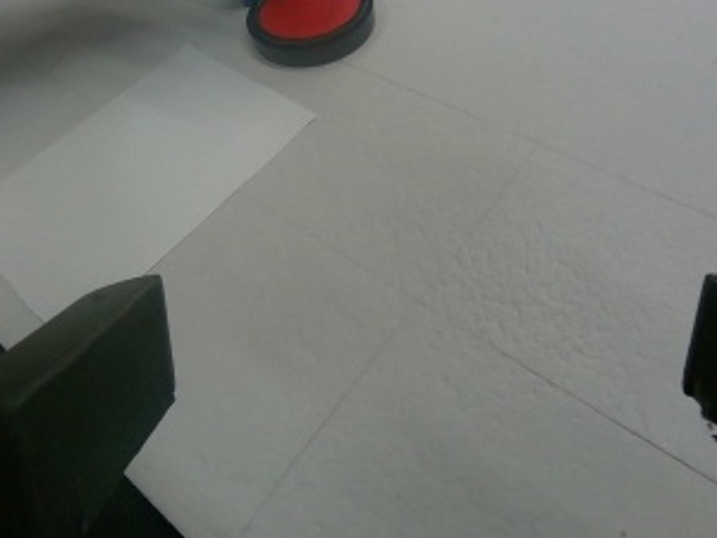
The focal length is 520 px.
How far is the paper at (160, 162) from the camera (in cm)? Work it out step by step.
Actual span ≈ 14.6 cm
Edges: (6, 276), (262, 88)
Span in pixels = √((262 - 6)² + (276 - 88)²) = 318 px
Distance = focal length × actual span / span in pixels = 520 × 14.6 / 318 = 23.9 cm
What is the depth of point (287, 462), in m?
0.17
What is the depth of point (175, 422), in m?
0.18
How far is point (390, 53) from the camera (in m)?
0.27
